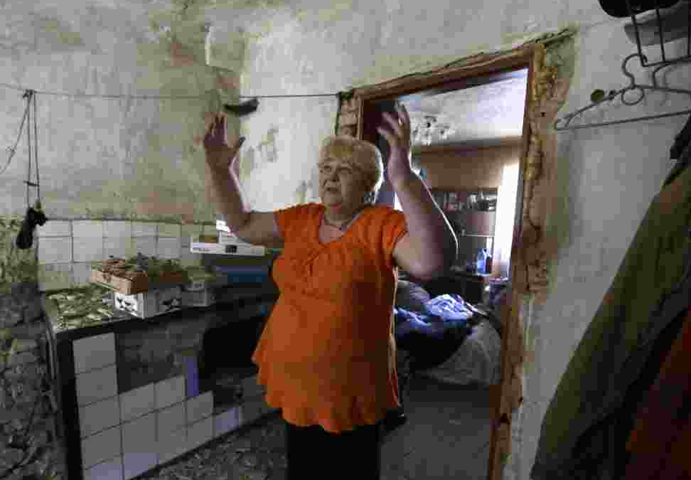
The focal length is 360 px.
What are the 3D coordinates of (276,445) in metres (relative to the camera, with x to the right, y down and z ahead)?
(-0.34, 1.02, 1.76)

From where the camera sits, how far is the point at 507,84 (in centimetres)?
228

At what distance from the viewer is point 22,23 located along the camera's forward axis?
1598mm

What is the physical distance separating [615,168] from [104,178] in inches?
87.8

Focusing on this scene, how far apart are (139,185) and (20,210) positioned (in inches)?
21.0

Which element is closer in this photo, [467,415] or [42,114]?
[42,114]

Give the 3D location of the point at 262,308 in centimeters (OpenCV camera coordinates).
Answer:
(-43, 36, 186)

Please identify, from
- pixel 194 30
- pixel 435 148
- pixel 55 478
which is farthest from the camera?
pixel 435 148

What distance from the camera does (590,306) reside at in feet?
3.40

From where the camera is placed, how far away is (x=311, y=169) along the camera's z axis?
1.91 meters

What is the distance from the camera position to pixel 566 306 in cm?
108

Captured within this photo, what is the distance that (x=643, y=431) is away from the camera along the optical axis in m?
0.48

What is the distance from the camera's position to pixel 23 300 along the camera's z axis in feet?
5.55

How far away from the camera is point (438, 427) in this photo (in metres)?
2.05

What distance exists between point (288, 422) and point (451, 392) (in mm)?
1799

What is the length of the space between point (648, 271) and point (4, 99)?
7.77ft

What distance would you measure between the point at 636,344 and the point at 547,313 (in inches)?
23.8

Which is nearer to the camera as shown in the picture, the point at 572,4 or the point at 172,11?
the point at 572,4

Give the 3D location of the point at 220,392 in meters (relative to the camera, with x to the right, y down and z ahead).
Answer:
(-0.60, 0.73, 1.72)

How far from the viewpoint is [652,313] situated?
1.80 feet

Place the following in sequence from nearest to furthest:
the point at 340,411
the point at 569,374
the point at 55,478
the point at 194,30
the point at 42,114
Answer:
1. the point at 569,374
2. the point at 340,411
3. the point at 55,478
4. the point at 42,114
5. the point at 194,30

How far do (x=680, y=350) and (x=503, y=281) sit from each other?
3.85m

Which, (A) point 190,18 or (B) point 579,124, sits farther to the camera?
(A) point 190,18
